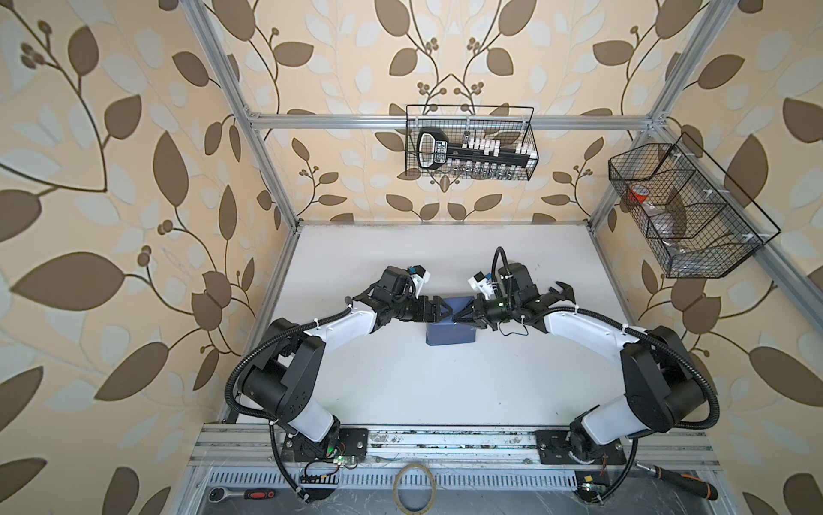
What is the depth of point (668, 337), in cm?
46.8
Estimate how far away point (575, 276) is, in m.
1.076
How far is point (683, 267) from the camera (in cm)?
66.6
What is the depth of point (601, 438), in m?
0.614
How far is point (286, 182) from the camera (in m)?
1.128
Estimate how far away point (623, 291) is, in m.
1.090
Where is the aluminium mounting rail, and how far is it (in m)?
(674, 447), 0.761 m
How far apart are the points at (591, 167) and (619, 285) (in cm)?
42.1
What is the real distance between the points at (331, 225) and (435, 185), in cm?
43.6
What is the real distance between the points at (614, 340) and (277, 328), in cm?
52.5
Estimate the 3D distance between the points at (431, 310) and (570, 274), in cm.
57.1
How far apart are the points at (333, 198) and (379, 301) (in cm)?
62.3
